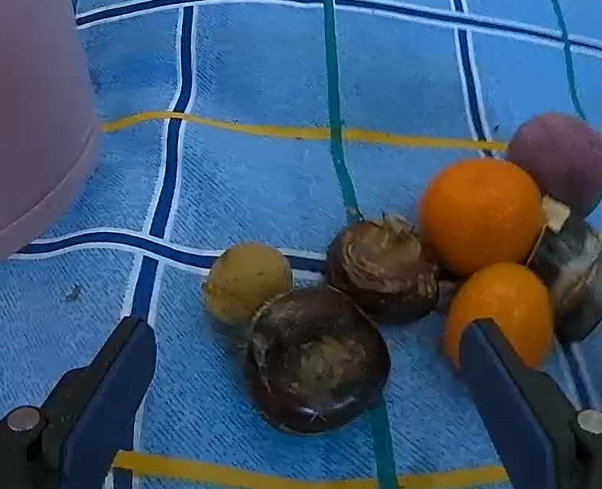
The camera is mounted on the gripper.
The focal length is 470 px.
Looking at this photo, is point (536, 392) or point (462, 74) farther from where the picture was taken? Return JSON.
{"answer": "point (462, 74)"}
how far away is point (67, 11) from the camera in this shot
[inches] Return JSON.
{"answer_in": 6.3}
Which is at less depth: point (488, 188) or point (211, 451)? Return JSON.
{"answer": "point (211, 451)"}
Could you work out the distance between point (473, 168) and point (488, 188)? [inches] Return JSON.
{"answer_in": 0.5}
Depth reading at point (473, 168)? [inches] Return JSON.
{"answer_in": 6.5}
